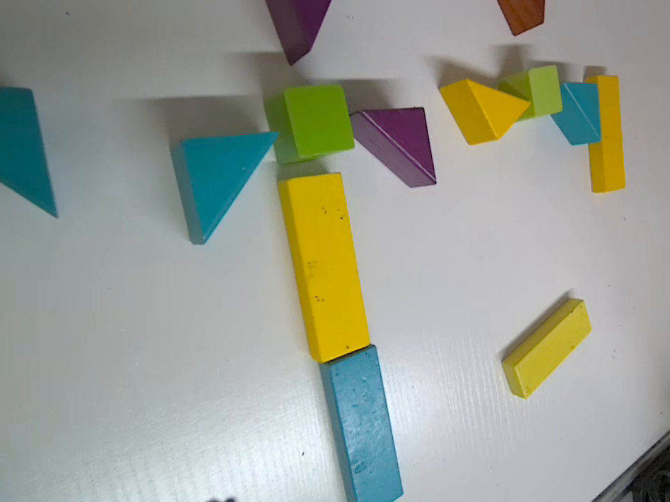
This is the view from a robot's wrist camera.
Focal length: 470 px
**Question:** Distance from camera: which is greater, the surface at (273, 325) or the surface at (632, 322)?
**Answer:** The surface at (632, 322).

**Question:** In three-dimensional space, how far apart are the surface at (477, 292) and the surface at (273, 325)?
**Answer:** 138 mm.

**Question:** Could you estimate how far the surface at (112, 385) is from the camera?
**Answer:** 235 mm.

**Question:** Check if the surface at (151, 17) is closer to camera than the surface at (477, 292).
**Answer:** Yes.

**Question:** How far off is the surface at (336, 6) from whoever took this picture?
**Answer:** 266 mm.

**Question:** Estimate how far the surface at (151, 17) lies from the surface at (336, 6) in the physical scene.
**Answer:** 88 mm.

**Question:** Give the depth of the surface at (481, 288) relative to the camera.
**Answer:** 314 mm.

